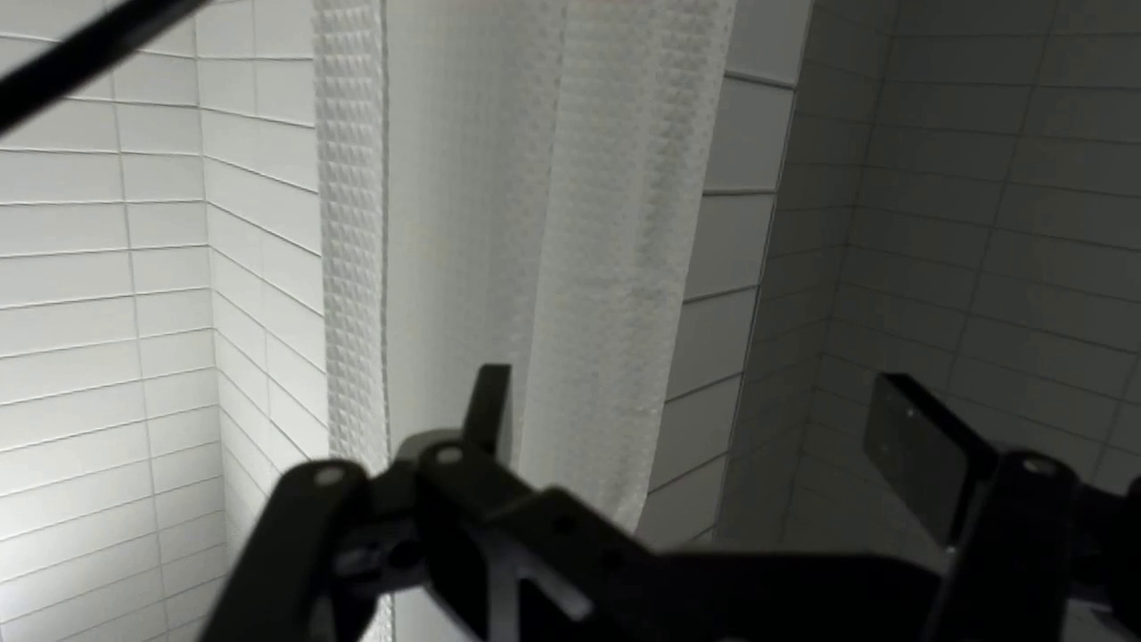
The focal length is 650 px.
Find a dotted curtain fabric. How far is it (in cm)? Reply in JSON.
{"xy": [517, 112], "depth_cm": 29.6}
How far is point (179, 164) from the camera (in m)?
1.057
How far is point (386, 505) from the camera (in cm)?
10.8
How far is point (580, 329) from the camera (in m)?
0.384
